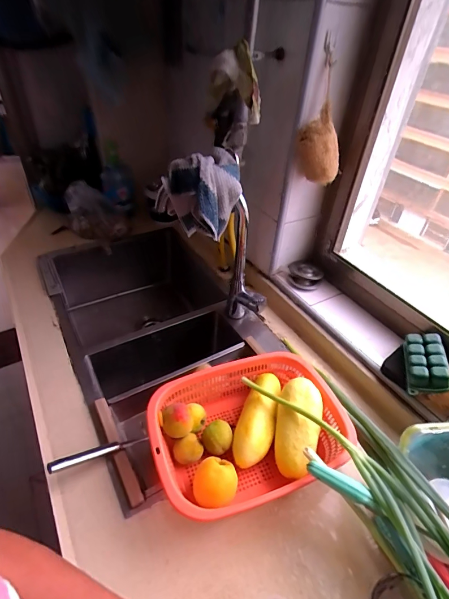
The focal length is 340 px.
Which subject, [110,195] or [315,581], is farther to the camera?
[110,195]

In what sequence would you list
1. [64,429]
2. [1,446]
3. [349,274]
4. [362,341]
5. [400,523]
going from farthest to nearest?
1. [1,446]
2. [349,274]
3. [362,341]
4. [64,429]
5. [400,523]

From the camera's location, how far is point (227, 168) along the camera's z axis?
67.3 cm

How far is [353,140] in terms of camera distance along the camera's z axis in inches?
28.87

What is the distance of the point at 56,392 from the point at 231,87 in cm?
69.6

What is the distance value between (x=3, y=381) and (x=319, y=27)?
6.024 ft

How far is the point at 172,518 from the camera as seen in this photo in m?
0.518

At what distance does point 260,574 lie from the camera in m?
0.467

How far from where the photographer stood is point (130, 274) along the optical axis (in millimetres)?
1245

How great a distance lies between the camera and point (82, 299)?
47.40 inches

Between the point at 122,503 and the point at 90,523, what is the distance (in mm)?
51

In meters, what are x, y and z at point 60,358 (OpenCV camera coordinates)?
(-0.354, 0.126, 0.737)

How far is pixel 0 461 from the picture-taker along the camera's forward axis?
137.8 cm

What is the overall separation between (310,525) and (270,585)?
10.5 centimetres

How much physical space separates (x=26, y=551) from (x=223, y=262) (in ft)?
2.641

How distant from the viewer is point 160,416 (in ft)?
1.827

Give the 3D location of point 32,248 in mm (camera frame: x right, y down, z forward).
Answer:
(-606, -160, 1078)

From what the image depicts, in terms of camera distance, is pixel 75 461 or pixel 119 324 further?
pixel 119 324

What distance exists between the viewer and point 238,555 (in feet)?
1.592

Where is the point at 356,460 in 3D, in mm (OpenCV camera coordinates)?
(190, 231, 492)

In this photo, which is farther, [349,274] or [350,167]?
[349,274]

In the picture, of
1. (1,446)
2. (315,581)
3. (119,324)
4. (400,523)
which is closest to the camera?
(400,523)

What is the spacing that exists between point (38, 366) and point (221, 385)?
39.2 centimetres
